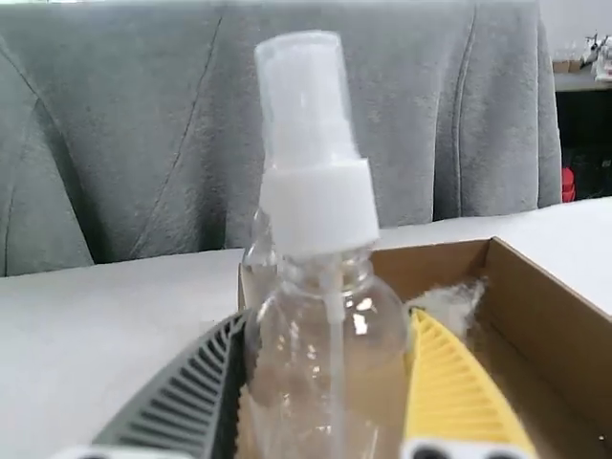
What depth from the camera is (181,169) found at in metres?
0.362

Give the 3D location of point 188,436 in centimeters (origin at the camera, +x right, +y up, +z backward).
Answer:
(-2.0, -3.9, -8.0)

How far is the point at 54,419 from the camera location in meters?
0.222

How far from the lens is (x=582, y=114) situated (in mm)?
1420

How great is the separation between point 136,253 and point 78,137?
11.1 centimetres

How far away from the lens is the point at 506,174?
1.364ft

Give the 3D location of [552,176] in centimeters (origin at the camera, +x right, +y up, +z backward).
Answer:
(25.2, 4.9, -43.2)

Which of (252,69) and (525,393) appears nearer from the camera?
(525,393)

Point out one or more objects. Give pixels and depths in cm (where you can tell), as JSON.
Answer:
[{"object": "clear bottle", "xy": [320, 367]}, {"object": "open cardboard box", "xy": [535, 306], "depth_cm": 23.9}]

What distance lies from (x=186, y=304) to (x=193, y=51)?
18.6 cm

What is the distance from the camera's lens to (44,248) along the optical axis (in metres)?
0.368

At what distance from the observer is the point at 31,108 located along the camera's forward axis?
32.8 centimetres

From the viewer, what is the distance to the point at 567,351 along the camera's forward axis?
219mm

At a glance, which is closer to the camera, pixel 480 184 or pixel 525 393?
pixel 525 393

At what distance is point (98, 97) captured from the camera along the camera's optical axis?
0.327 m

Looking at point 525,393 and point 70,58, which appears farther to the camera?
point 70,58

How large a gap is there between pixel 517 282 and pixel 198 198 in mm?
256

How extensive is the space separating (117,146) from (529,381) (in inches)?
12.80
